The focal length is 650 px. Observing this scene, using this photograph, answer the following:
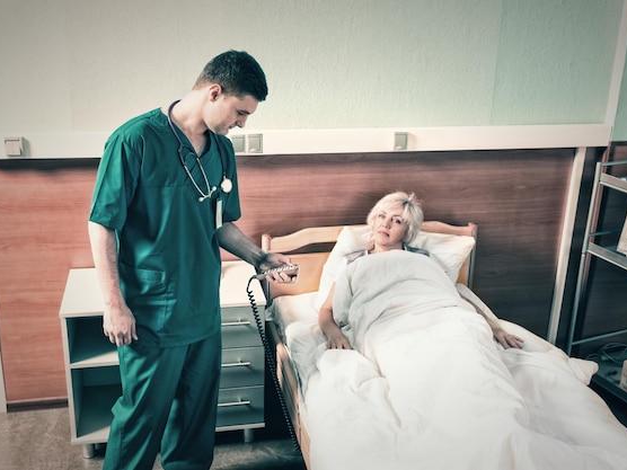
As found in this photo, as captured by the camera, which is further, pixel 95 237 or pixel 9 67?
pixel 9 67

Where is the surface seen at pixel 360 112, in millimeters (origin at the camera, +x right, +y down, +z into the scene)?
(192, -504, 2673)

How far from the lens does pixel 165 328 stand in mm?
1974

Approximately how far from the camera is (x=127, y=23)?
2.38m

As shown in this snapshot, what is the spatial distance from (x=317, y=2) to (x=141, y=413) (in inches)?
63.8

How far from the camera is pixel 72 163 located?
249 cm

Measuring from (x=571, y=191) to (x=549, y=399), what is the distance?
1.27m

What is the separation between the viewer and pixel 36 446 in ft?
8.24

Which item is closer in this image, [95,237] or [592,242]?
[95,237]

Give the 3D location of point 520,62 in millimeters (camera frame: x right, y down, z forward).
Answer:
(876, -731, 2764)

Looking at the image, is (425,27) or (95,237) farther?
(425,27)

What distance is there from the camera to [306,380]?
7.11 ft

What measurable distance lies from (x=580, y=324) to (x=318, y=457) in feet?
6.34

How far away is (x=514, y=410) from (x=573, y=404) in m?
0.38

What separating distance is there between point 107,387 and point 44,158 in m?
0.96

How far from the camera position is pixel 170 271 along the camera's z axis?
6.40ft

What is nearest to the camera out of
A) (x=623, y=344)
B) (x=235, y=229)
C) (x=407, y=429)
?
(x=407, y=429)

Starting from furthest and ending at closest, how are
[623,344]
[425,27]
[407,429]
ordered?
1. [623,344]
2. [425,27]
3. [407,429]

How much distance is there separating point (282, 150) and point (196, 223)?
72 cm

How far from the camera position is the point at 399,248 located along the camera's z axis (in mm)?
2596

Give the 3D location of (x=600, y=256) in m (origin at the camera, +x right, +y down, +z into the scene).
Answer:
(1.26, 0.09, 2.88)

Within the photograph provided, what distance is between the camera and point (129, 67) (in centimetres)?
242

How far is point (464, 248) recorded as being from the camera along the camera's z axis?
273 centimetres
